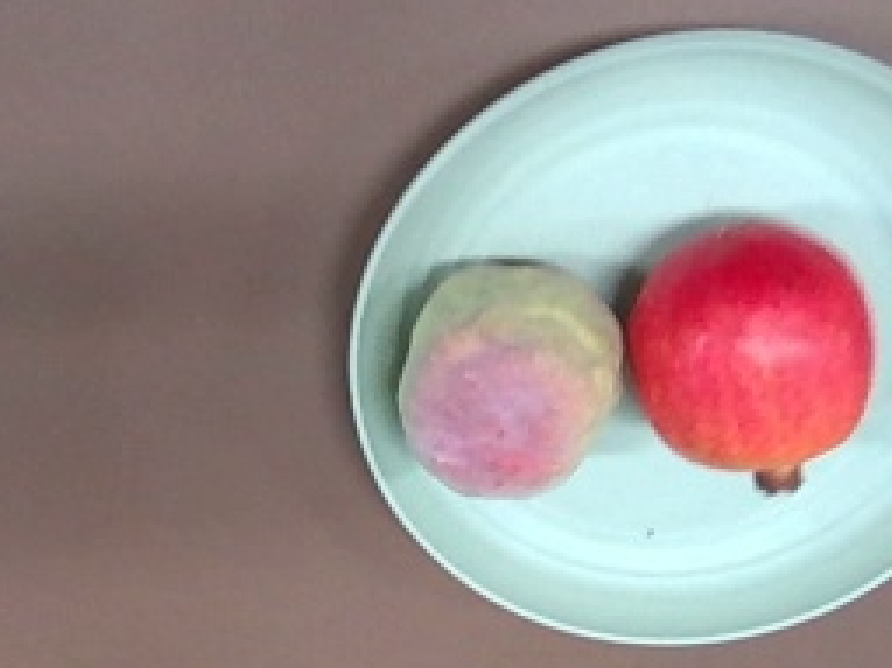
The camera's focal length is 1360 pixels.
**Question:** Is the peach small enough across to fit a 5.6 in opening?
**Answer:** yes

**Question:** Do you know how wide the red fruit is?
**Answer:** It's about 3.0 in across.

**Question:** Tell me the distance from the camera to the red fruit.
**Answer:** Depth: 16.3 in.

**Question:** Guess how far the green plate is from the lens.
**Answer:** I'd estimate 17.1 in.

